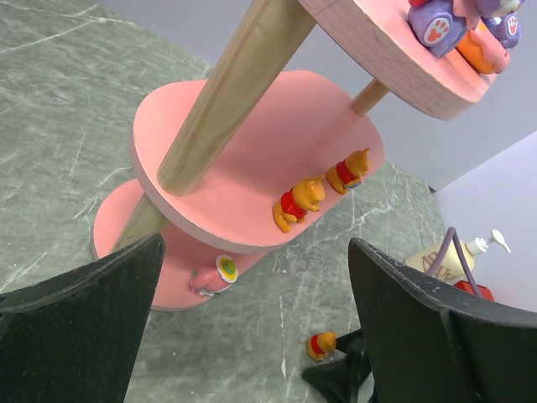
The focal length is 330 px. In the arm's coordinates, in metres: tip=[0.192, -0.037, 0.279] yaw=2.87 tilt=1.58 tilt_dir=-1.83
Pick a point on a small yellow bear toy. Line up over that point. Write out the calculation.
Small yellow bear toy: pixel (303, 199)
Spot straight below the gripper: (110, 366)
Offset right in the picture ≈ 0.064 m
Offset up in the picture ≈ 0.085 m
Picture right, in the arm's axes = (cos(yaw), sin(yaw)) = (cos(2.87), sin(2.87)) = (-0.963, 0.268)
Picture up, in the arm's axes = (-sin(yaw), cos(yaw)) = (-0.268, -0.963)
Move = offset right × picture right + offset up × picture up = 0.064 × (-0.963, 0.268) + 0.085 × (-0.268, -0.963) = (-0.084, -0.065) m
New position = tip + move = (0.192, -0.037) + (-0.084, -0.065) = (0.108, -0.102) m
Distance to move = √((-0.084)² + (-0.065)²) = 0.106 m
Lined up before the move (within 0.02 m)? 0.106 ≥ 0.02, so no
